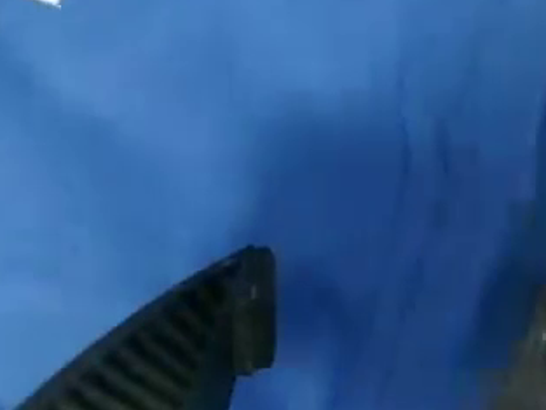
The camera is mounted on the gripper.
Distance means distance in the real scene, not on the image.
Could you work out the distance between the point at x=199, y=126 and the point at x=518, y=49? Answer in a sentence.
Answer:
The direct distance between the point at x=199, y=126 and the point at x=518, y=49 works out to 5.6 centimetres.
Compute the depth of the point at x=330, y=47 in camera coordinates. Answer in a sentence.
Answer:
The point at x=330, y=47 has a depth from the camera of 13.0 centimetres.
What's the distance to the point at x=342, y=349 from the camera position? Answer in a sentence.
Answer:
Looking through the camera, the point at x=342, y=349 is about 14.5 centimetres away.
